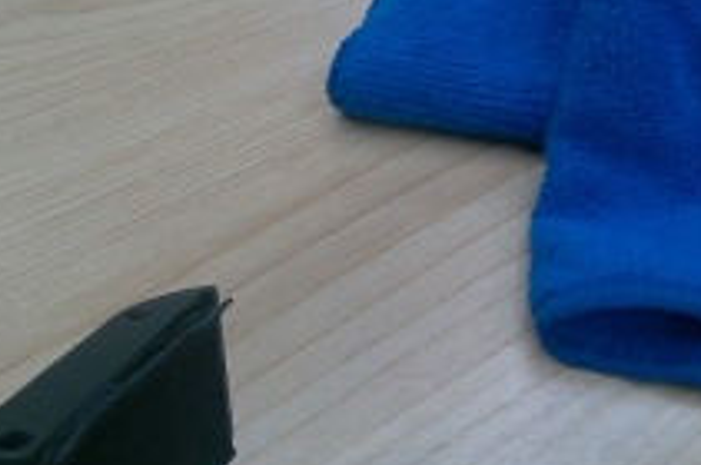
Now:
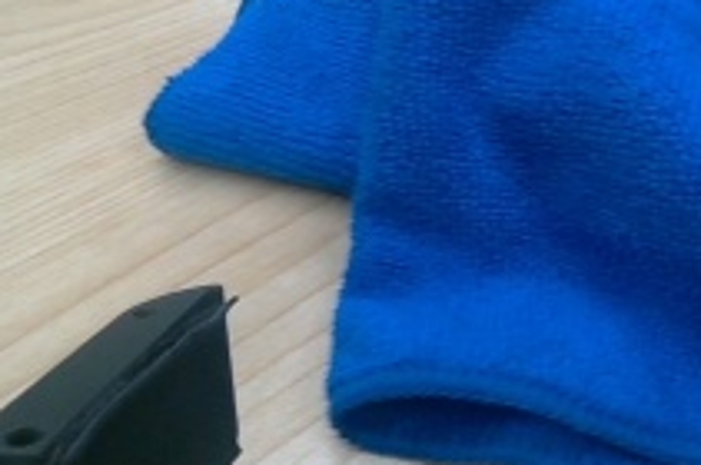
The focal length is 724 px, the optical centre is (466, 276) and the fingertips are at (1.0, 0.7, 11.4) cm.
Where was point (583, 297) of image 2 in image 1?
out of view
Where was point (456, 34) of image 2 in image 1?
out of view
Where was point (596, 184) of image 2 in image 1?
out of view
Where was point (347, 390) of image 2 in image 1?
[561, 300]
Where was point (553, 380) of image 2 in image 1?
out of view
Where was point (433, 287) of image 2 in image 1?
[627, 211]
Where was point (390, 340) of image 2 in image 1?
[602, 255]
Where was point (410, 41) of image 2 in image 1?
out of view
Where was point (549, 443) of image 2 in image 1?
out of view
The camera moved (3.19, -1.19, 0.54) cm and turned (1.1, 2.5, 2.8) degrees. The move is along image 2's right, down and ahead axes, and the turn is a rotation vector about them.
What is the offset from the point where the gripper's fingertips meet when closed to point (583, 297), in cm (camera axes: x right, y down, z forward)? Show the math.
In image 1: out of view, so can't triangulate
Depth by eye ≈ 13.8 cm
Right of the camera = (x − centre x) × depth ÷ focal length = (583 − 466) × 13.8 ÷ 724 = 2.2 cm
Down from the camera = (y − centre y) × depth ÷ focal length = (297 − 276) × 13.8 ÷ 724 = 0.4 cm
Offset = (right, down, depth) − fingertips = (2.2, 0.4, 13.8) − (1.0, 0.7, 11.4) = (1.2, -0.3, 2.4) cm
Between the fingers? no
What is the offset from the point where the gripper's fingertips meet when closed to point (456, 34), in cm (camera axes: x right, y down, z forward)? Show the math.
In image 1: out of view, so can't triangulate
Depth by eye ≈ 13.4 cm
Right of the camera = (x − centre x) × depth ÷ focal length = (456 − 466) × 13.4 ÷ 724 = -0.2 cm
Down from the camera = (y − centre y) × depth ÷ focal length = (34 − 276) × 13.4 ÷ 724 = -4.5 cm
Offset = (right, down, depth) − fingertips = (-0.2, -4.5, 13.4) − (1.0, 0.7, 11.4) = (-1.2, -5.2, 2.0) cm
Between the fingers? no
